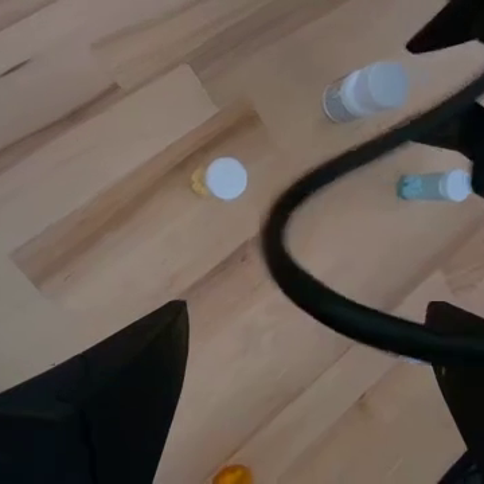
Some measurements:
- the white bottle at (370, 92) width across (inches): 1.3
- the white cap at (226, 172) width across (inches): 1.0
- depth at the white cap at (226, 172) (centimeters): 26.8
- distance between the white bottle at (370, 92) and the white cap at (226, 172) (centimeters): 11.7
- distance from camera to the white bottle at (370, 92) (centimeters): 29.8
